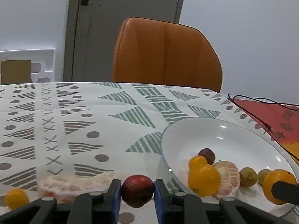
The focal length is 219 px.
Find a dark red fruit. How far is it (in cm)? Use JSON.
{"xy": [136, 190], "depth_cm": 13.4}
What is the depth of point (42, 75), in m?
1.508
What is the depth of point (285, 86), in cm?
82.5
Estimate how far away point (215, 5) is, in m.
1.209
